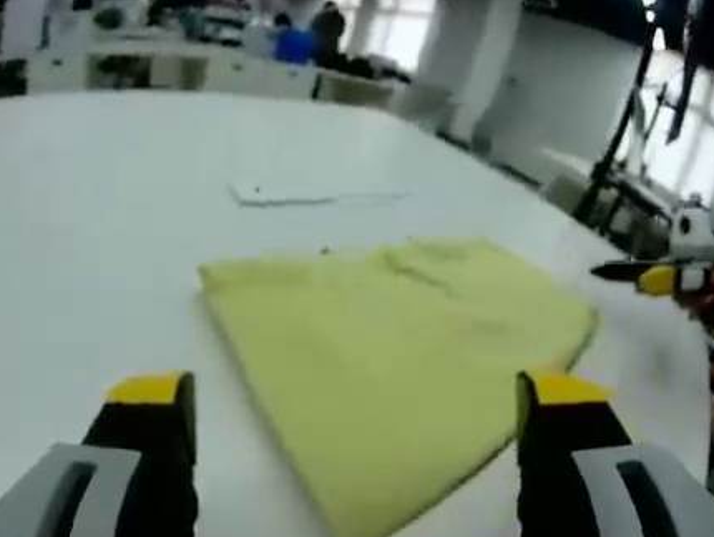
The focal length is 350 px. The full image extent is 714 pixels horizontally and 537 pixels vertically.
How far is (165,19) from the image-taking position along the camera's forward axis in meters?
3.719

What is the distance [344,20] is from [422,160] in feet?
14.037

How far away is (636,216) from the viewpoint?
1.667 m

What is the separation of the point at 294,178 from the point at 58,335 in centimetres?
35.7

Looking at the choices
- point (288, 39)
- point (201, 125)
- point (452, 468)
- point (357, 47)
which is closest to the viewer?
point (452, 468)

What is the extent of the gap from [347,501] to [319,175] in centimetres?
42.8

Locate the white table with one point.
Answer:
[7, 255]

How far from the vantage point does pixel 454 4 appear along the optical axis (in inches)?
134.33

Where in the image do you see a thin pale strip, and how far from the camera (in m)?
(306, 193), 0.430 m

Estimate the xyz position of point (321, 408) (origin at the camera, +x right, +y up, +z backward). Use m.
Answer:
(-0.020, -0.082, -0.194)

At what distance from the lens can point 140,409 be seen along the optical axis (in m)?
0.080

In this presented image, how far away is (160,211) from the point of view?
31.0 centimetres

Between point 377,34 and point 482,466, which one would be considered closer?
point 482,466

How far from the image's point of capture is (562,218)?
2.296 ft

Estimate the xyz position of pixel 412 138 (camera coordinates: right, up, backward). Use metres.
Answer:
(0.151, 0.346, -0.897)

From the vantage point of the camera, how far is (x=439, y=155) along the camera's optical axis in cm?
82.2

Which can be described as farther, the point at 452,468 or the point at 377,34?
the point at 377,34

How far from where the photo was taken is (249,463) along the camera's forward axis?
0.158m

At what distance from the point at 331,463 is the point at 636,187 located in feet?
3.208
